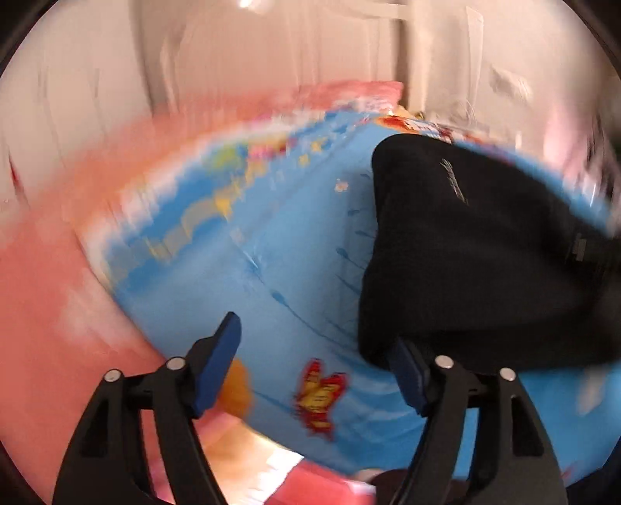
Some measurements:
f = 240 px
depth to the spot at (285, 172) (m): 0.292
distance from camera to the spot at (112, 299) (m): 0.165
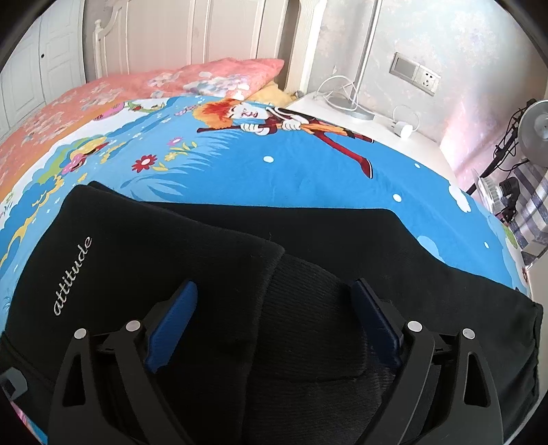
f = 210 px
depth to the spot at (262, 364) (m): 0.083
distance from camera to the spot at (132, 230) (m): 0.106
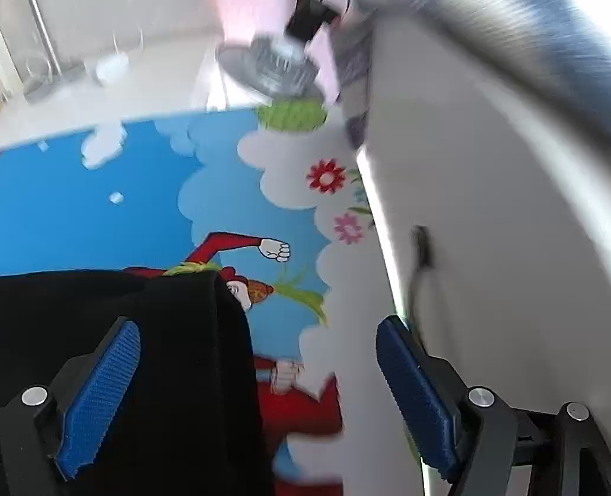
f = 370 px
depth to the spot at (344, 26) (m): 0.254
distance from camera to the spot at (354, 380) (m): 0.222
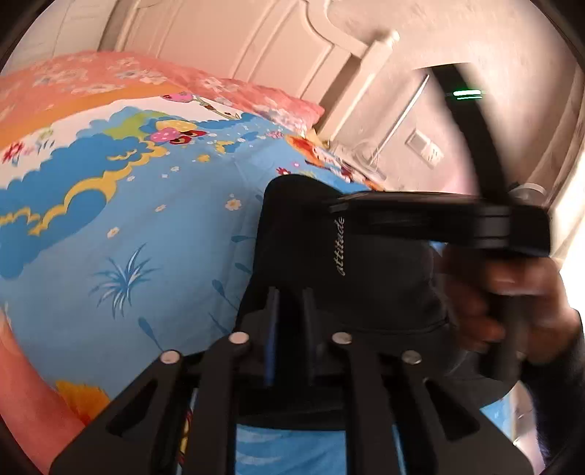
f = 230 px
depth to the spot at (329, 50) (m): 0.614
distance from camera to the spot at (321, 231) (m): 0.181
